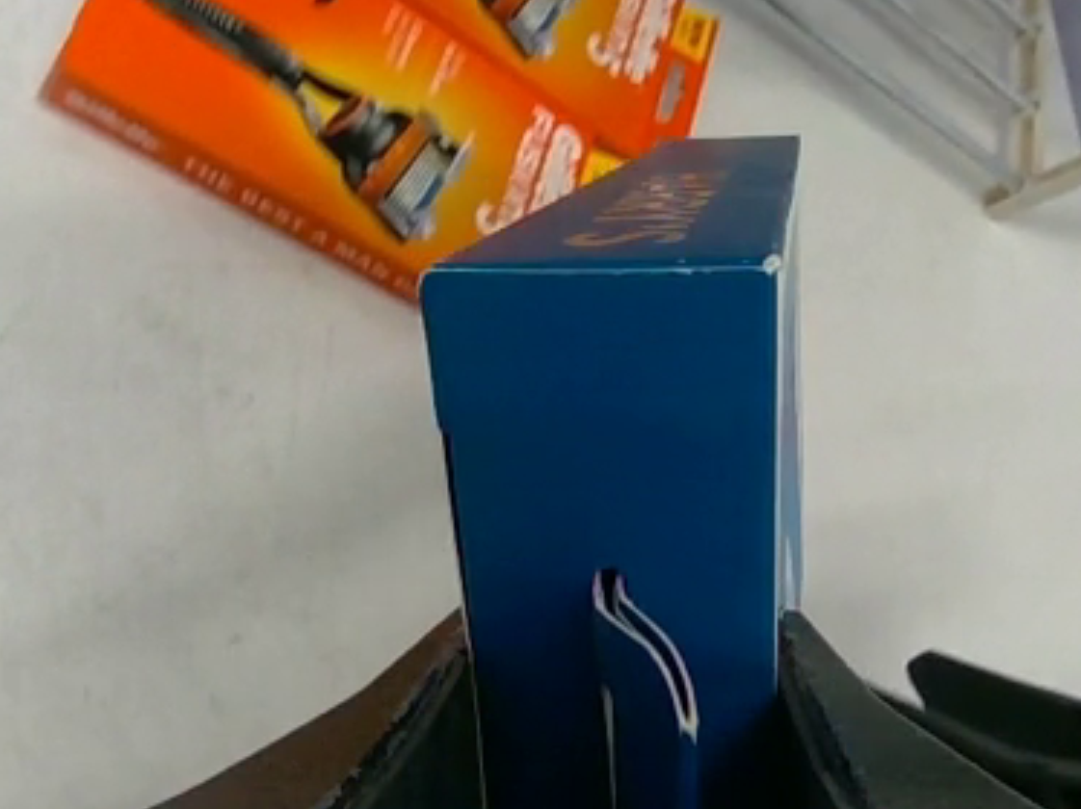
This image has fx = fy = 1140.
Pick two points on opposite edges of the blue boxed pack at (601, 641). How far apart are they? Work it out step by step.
Real size ≈ 3.2 cm
Endpoints: (472, 643), (776, 640)
Apparent size = √((776 - 472)² + (643 - 640)²) = 304 px
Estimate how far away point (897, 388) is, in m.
0.595
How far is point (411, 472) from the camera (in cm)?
41.0
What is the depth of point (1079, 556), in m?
0.680
